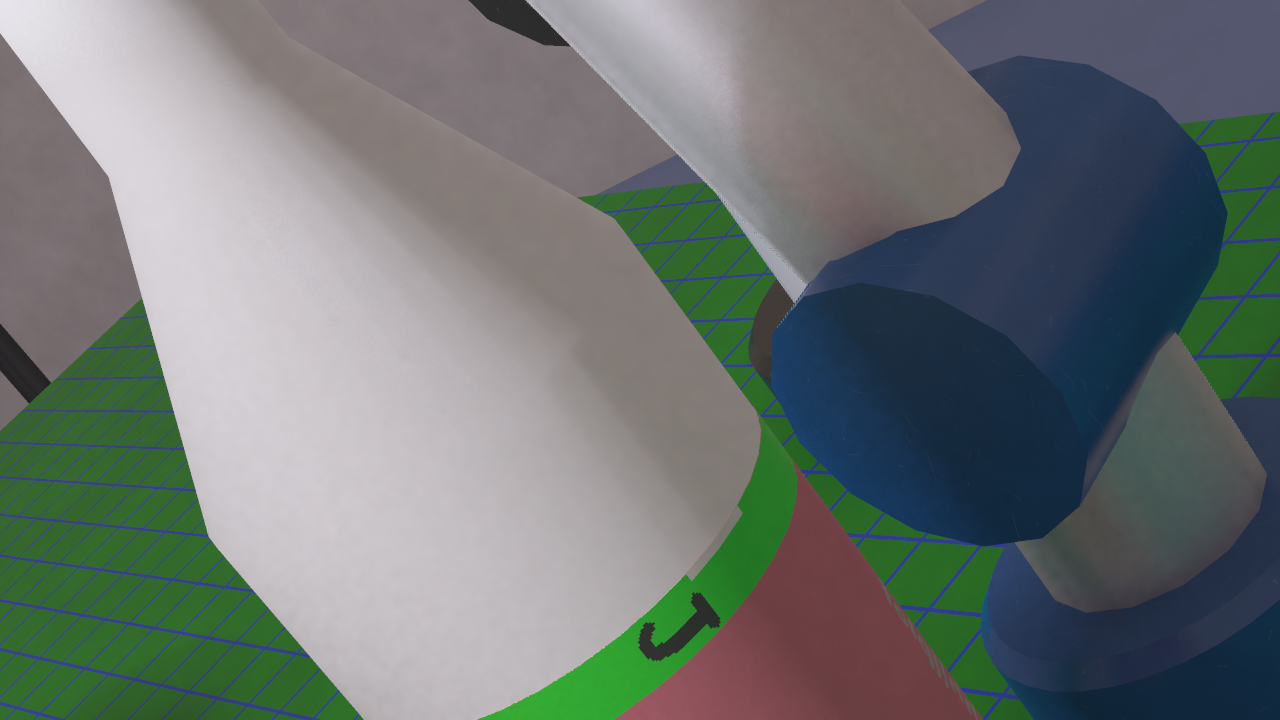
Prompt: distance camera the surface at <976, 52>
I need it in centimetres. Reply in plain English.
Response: Looks like 281.7 centimetres.

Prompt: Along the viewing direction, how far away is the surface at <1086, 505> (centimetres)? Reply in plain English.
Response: Estimated at 49.9 centimetres.

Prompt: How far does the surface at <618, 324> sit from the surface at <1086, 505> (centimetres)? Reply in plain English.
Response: Somewhere around 16.4 centimetres.

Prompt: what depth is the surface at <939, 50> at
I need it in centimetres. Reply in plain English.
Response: Approximately 49.0 centimetres.

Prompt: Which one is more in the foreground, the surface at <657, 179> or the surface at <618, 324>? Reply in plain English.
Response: Closer: the surface at <618, 324>

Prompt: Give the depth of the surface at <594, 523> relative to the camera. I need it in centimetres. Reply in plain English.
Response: 36.0 centimetres or so.

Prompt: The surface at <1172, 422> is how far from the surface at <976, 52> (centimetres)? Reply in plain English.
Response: Approximately 235.9 centimetres.

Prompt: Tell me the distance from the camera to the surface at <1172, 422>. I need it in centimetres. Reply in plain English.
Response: Close to 49.8 centimetres.

